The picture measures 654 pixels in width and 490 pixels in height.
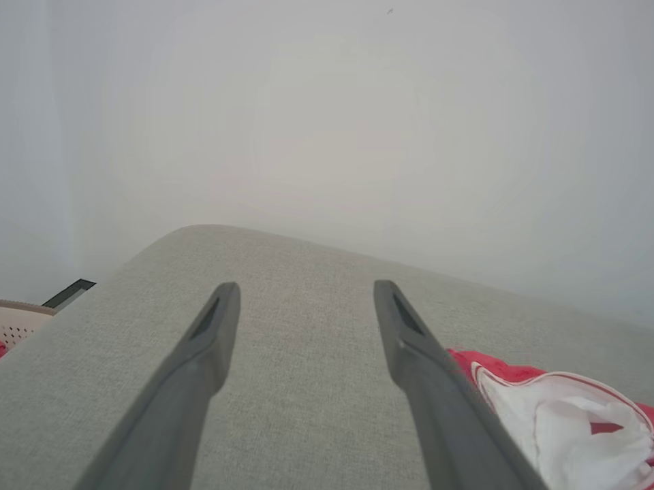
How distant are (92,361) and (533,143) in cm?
64.9

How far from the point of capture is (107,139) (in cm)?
63.6

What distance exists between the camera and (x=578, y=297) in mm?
661

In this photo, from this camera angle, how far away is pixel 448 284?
46.1cm

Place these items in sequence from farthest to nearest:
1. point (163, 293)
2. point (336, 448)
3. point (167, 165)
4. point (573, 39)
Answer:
point (167, 165) > point (573, 39) > point (163, 293) > point (336, 448)

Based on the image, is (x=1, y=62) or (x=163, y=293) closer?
(x=163, y=293)

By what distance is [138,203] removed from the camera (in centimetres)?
69.6

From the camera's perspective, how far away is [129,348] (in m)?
0.28

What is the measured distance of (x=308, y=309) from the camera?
356 mm

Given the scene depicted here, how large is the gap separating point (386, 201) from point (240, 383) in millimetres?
443

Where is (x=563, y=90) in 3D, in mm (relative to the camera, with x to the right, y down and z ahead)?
(360, -235, 507)

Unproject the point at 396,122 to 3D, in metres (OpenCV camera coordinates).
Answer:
(0.115, -0.205, 0.559)

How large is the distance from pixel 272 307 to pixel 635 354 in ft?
1.40

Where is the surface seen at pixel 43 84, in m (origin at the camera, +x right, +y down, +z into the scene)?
(-0.526, -0.298, 0.572)

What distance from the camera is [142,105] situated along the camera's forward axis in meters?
0.59

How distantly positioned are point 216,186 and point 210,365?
623 millimetres

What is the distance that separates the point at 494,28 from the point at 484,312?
399 millimetres

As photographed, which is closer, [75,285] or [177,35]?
[177,35]

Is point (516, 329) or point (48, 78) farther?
point (48, 78)

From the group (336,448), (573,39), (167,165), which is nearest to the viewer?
(336,448)

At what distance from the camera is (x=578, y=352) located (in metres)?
0.38

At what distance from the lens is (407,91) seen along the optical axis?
533 millimetres

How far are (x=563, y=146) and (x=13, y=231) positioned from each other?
1.01 meters
